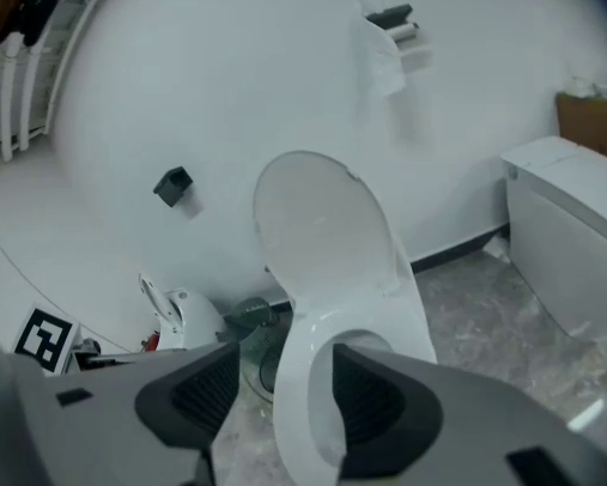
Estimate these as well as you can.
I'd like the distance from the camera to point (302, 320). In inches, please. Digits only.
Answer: 19.4
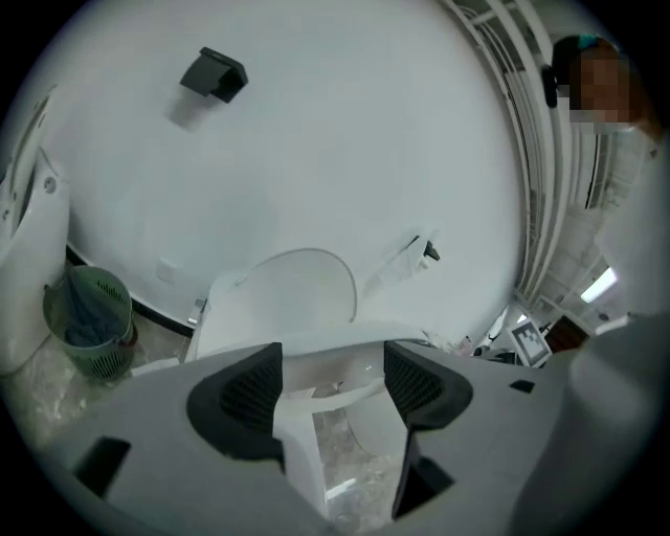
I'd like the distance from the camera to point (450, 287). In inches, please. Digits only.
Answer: 45.4
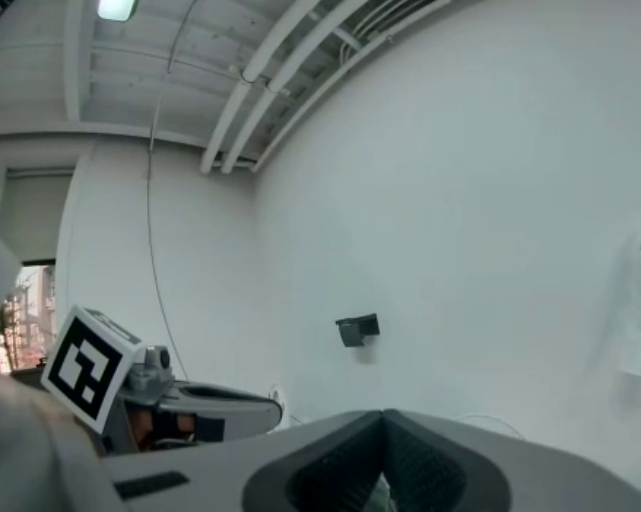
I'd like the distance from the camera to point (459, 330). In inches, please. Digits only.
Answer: 25.2
